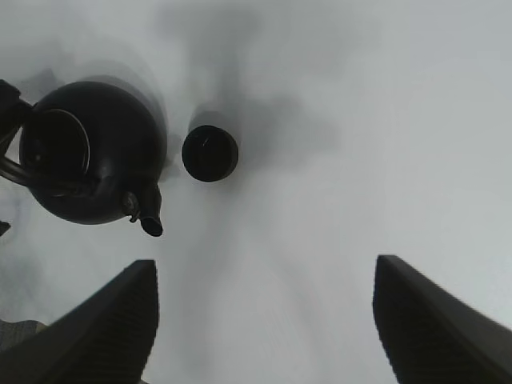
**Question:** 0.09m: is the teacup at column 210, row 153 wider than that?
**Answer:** No

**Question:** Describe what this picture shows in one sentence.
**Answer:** Seen from above, a black kettle with a spout sits on a pale surface beside a small, round, dark cup, with the dark fingers of an open gripper at the bottom of the view.

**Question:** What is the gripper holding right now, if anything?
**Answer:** Nothing

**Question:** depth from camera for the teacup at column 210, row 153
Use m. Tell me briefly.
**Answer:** Roughly 0.385m from the viewpoint.

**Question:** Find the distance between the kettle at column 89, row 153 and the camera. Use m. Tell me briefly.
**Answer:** Roughly 0.339m.

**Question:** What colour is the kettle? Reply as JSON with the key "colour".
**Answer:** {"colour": "black"}

